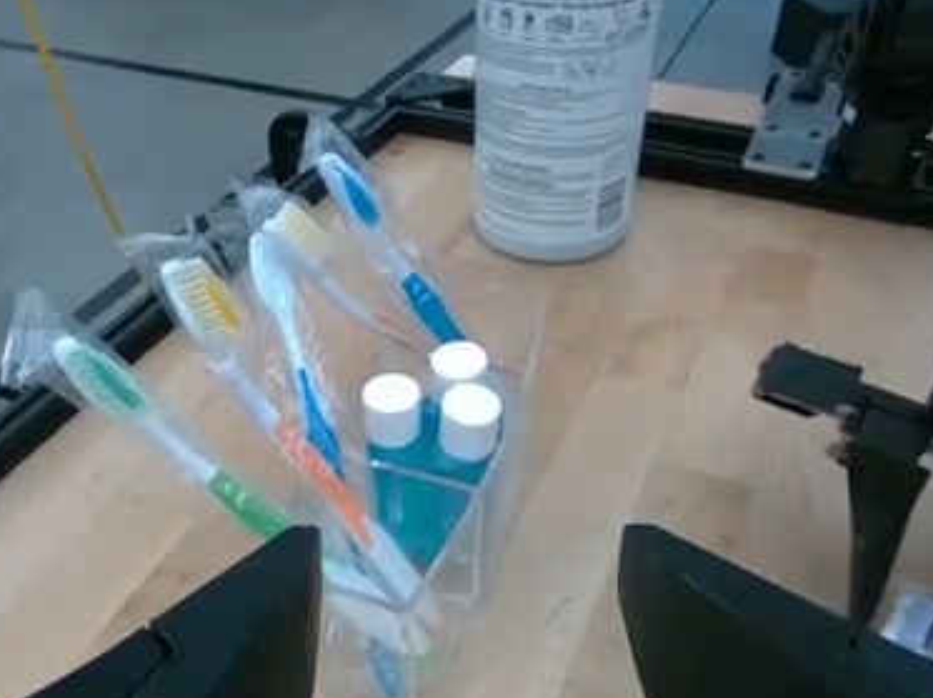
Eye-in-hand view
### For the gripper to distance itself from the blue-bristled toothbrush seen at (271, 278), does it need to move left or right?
right

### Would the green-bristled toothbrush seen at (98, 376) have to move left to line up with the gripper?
no

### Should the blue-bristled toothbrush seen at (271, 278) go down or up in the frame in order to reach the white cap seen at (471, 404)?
down

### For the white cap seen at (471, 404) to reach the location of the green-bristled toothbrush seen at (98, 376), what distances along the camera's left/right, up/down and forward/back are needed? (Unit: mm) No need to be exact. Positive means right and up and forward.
(-121, 8, -40)

